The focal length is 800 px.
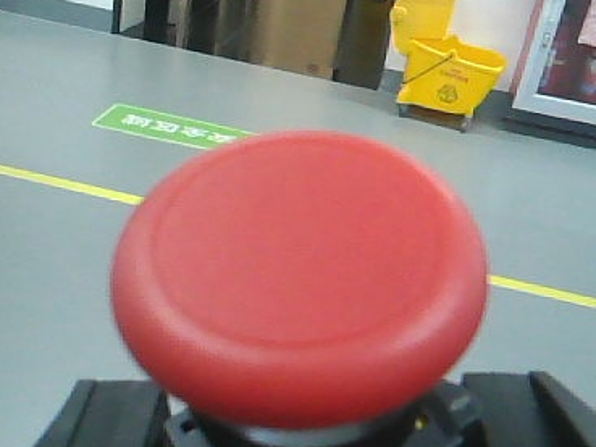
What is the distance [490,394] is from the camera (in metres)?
0.111

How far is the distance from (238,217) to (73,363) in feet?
5.499

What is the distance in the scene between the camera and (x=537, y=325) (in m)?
2.114

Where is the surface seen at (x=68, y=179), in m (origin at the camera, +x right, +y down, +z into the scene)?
(-0.697, -0.133, 2.437)

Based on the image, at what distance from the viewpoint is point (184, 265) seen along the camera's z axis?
86 millimetres

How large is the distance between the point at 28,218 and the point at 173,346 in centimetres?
222.8

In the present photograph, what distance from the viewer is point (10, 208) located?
2.221 meters

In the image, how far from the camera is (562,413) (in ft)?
0.331

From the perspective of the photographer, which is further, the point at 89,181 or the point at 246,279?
the point at 89,181

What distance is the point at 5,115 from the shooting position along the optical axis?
281.3 centimetres

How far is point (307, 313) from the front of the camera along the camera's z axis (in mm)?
83

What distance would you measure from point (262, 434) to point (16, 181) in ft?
7.991

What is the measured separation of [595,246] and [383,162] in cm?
272.3

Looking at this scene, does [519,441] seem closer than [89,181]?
Yes

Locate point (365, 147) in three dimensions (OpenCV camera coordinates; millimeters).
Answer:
(8, -9, 97)

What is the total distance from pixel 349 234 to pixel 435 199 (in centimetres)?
1.2

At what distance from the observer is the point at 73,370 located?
65.27 inches

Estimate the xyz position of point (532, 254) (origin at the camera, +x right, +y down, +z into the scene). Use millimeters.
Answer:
(734, 96, 2498)

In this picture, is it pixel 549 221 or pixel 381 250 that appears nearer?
pixel 381 250

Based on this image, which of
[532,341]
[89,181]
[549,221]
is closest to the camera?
[532,341]

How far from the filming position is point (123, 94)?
3.213 meters

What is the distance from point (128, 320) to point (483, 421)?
0.163 feet

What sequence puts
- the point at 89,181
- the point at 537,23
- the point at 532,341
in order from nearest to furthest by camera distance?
1. the point at 532,341
2. the point at 89,181
3. the point at 537,23
